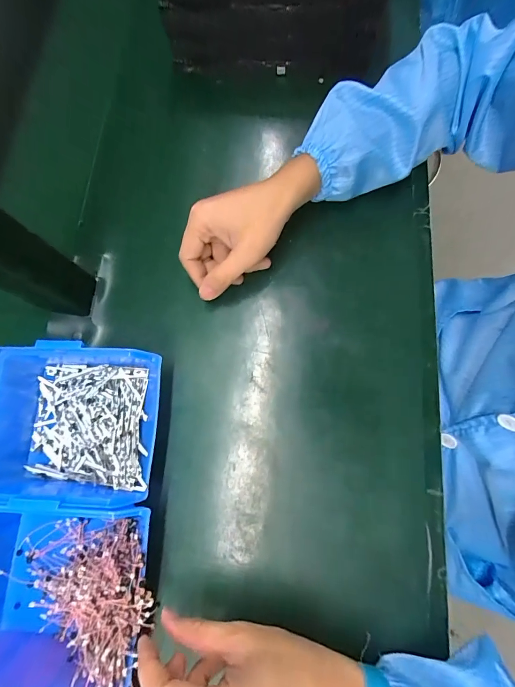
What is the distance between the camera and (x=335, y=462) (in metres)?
0.32

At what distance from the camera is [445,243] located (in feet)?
3.71

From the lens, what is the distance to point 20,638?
0.30 meters

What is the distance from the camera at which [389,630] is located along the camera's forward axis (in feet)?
0.98

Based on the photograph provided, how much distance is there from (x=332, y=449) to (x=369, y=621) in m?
0.14

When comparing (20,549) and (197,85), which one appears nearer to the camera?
(20,549)

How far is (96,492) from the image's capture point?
0.30m

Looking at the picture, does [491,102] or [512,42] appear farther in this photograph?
[491,102]

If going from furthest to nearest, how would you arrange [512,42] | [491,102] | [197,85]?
[197,85] > [491,102] > [512,42]

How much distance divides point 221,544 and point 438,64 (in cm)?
46.5

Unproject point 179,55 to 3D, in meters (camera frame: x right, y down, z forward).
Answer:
(-0.096, -0.356, 0.407)

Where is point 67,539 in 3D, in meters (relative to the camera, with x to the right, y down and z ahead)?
(-0.167, 0.171, 0.314)

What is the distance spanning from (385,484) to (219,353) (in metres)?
0.20

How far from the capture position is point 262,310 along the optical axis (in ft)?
1.16

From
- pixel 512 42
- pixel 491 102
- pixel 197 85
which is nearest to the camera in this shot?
pixel 512 42

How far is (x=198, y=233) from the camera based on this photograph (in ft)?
1.02

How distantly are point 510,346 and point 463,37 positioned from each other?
0.910 ft

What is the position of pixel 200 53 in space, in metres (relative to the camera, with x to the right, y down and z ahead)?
(-0.069, -0.352, 0.400)

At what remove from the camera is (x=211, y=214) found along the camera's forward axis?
11.99 inches

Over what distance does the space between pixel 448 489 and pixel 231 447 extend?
10.47 inches

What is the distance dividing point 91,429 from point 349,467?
9.42 inches

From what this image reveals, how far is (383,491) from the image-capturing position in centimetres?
31.6
